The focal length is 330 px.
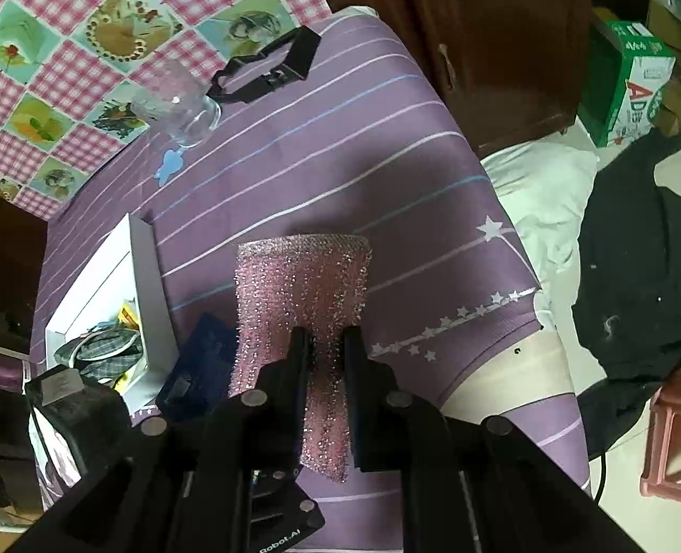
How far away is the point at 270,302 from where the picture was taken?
134mm

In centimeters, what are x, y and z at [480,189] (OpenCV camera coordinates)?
(9.4, -5.7, 19.7)

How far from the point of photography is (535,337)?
15.9 centimetres

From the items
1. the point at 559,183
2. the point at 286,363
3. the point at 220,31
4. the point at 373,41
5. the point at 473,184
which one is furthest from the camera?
the point at 559,183

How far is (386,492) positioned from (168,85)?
416mm

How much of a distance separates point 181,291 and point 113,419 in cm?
21.0

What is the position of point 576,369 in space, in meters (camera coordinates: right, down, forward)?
(0.528, 0.217, 0.563)

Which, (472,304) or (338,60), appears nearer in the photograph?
(472,304)

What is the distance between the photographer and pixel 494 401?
158 mm

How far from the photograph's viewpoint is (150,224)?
0.34m

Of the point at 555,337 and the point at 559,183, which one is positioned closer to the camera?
the point at 555,337

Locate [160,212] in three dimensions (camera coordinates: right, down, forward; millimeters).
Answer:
(-213, -73, 338)

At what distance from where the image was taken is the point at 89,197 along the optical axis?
0.47 meters

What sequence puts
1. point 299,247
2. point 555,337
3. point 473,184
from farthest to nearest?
point 473,184, point 555,337, point 299,247

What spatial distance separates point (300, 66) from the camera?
0.30 m

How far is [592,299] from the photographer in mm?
580

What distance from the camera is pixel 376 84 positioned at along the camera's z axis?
260 mm

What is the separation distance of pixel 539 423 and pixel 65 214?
33.40 inches

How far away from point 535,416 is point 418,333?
0.09 metres

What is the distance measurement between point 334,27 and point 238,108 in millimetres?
164

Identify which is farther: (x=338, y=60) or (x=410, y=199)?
(x=338, y=60)

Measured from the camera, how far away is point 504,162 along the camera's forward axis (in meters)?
0.68

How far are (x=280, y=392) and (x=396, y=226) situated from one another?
155 mm
